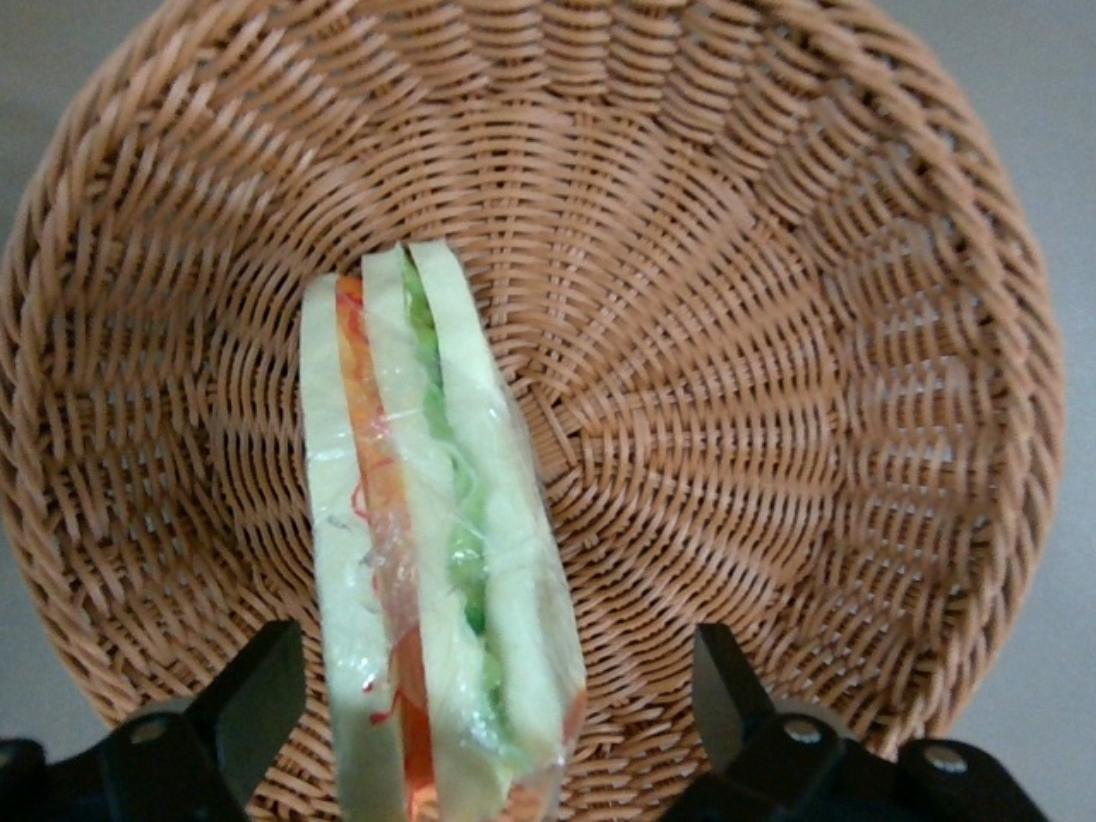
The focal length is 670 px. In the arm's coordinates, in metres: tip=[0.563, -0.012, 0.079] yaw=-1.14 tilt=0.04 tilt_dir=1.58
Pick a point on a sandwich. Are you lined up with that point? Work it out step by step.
Sandwich: at (437, 565)
Spot straight below the gripper: (503, 632)
Gap right in the picture ≈ -0.011 m
Gap up in the picture ≈ 0.026 m
Picture right, in the arm's axes = (cos(yaw), sin(yaw)) = (cos(-1.14), sin(-1.14)) = (0.418, -0.909)
Picture up, in the arm's axes = (-sin(yaw), cos(yaw)) = (0.909, 0.418)
Move = gap right × picture right + gap up × picture up = -0.011 × (0.418, -0.909) + 0.026 × (0.909, 0.418) = (0.019, 0.021) m
New position = tip + move = (0.563, -0.012) + (0.019, 0.021) = (0.582, 0.009) m
Distance to move = √(0.019² + 0.021²) = 0.028 m
Lined up (within 0.02 m)? 0.028 ≥ 0.02, so no
